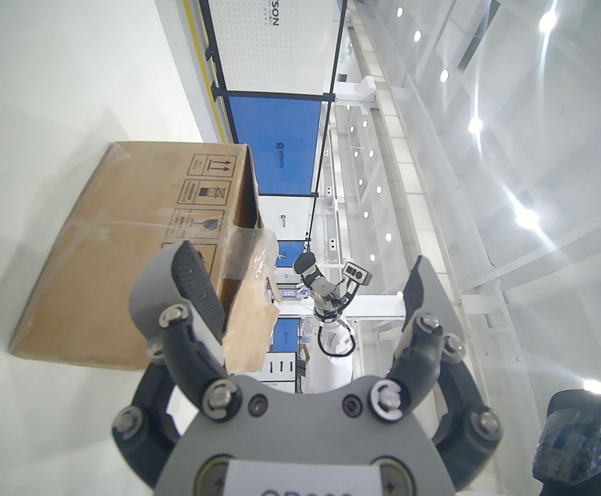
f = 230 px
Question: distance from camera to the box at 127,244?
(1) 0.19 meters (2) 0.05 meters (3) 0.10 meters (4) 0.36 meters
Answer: (1) 0.19 meters

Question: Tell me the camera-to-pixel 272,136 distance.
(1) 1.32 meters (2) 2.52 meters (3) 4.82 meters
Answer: (2) 2.52 meters

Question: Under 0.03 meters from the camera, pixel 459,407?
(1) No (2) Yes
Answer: (1) No

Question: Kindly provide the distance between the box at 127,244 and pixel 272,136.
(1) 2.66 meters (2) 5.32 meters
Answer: (1) 2.66 meters

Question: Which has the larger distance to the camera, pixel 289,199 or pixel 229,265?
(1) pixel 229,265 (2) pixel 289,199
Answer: (2) pixel 289,199

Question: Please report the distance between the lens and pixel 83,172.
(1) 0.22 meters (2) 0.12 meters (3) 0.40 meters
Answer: (1) 0.22 meters

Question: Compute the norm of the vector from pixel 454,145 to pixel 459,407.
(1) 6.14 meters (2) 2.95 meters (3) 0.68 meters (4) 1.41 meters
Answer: (1) 6.14 meters

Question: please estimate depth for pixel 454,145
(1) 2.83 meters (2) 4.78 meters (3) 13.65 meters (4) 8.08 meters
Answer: (2) 4.78 meters

